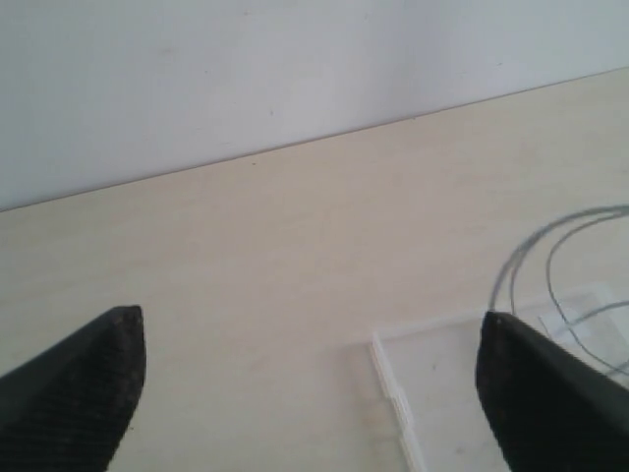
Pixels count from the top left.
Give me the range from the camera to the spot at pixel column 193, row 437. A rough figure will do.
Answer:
13 in
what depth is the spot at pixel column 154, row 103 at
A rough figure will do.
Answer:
16 in
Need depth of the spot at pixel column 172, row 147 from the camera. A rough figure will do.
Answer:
18 in
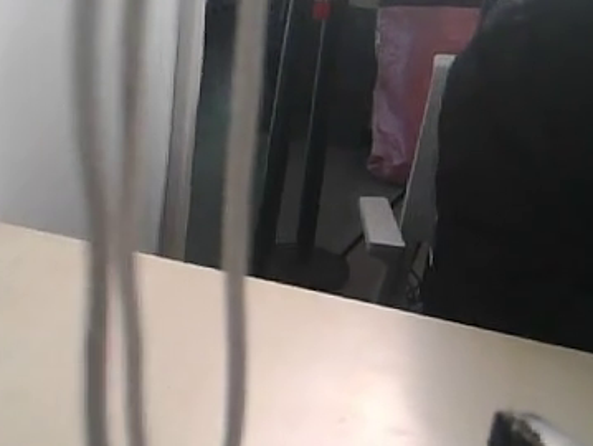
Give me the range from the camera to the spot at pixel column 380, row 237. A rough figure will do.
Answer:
44 in
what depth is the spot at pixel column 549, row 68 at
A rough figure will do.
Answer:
33 in
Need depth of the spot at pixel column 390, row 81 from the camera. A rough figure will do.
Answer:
133 in
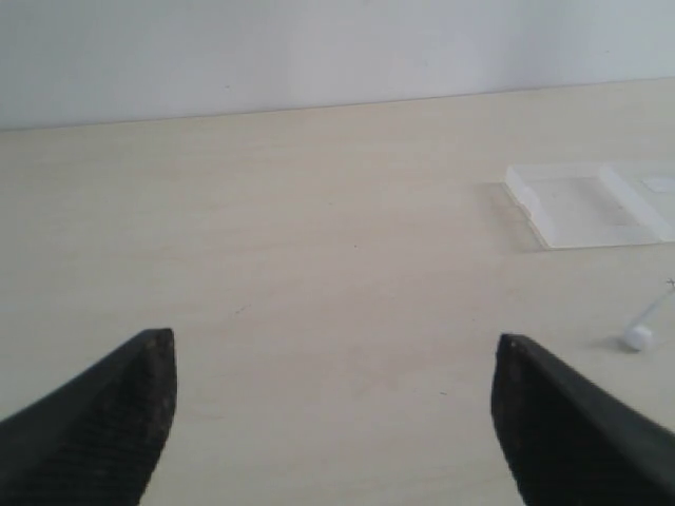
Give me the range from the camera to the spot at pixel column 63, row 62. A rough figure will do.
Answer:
24 in
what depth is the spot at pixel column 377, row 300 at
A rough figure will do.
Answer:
15 in
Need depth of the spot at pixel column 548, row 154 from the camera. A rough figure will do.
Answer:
22 in
